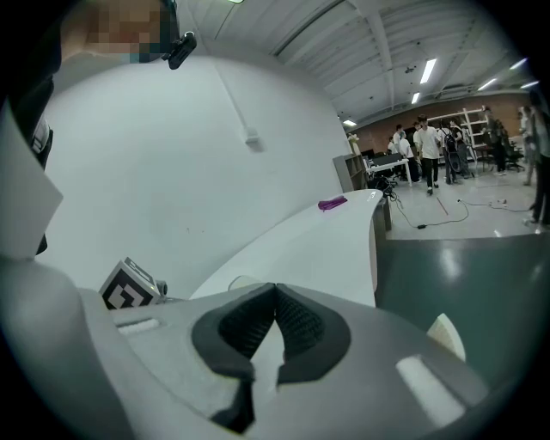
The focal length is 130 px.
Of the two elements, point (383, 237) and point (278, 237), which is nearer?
point (278, 237)

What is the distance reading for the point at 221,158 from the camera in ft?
2.046

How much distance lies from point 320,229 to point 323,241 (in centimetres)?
10.1

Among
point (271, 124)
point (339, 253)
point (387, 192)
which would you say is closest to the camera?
point (339, 253)

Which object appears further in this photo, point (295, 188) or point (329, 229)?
point (295, 188)

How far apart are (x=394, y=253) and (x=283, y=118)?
5.424 ft

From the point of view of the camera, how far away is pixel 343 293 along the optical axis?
0.714 feet

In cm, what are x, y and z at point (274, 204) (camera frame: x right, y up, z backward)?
(-0.8, 8.7, -81.7)

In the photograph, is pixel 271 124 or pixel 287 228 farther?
pixel 271 124

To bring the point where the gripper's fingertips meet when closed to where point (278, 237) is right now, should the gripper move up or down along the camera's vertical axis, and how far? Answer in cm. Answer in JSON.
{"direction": "down", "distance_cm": 3.9}

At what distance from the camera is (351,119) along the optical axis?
4012mm

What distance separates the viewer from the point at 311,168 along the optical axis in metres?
1.096

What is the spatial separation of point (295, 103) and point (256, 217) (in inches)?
49.10

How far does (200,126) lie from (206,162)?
22.0 cm

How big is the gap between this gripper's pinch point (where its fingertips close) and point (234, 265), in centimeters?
46.7

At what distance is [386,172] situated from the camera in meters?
3.377

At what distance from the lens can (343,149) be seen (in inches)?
65.01

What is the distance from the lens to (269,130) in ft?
2.719

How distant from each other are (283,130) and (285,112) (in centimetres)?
24.4

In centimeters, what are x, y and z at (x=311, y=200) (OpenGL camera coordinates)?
(29.8, 15.1, -105.6)

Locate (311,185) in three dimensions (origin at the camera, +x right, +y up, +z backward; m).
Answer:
(0.306, 0.288, -1.074)

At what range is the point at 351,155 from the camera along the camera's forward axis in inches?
60.39

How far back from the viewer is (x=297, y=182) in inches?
37.98

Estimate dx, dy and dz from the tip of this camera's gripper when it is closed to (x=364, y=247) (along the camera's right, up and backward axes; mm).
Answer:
(245, -25, -197)

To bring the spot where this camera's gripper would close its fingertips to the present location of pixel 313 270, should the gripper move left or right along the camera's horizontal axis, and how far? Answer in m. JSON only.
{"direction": "right", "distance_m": 0.105}

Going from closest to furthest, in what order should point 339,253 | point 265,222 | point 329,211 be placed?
point 339,253
point 329,211
point 265,222

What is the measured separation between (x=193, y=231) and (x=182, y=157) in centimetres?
35.7
